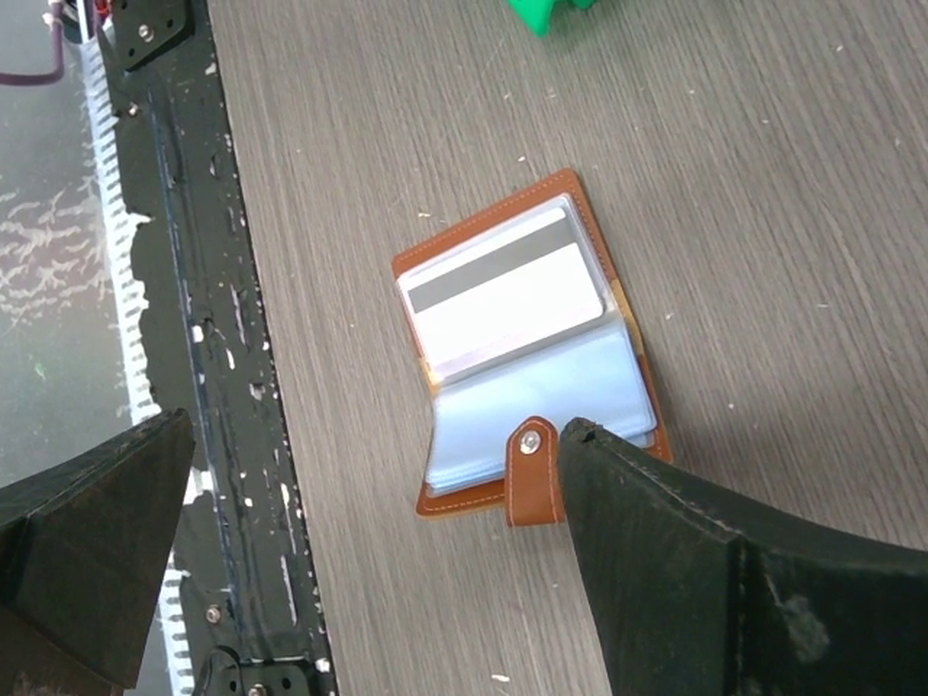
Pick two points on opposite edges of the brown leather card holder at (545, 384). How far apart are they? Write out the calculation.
Physical span ≈ 10.1 cm
Edge pixels: (427, 378), (638, 326)
Span in the image = sqrt((638 - 427)^2 + (378 - 326)^2) = 217 px
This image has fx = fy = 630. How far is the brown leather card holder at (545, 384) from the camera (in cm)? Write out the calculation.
Depth = focal length * physical span / span in the image = 630 * 10.1 / 217 = 29.3 cm
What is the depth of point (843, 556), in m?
0.068
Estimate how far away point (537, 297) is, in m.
0.289
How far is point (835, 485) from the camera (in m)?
0.238
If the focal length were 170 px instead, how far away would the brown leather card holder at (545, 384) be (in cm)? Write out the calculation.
Depth = focal length * physical span / span in the image = 170 * 10.1 / 217 = 7.9 cm
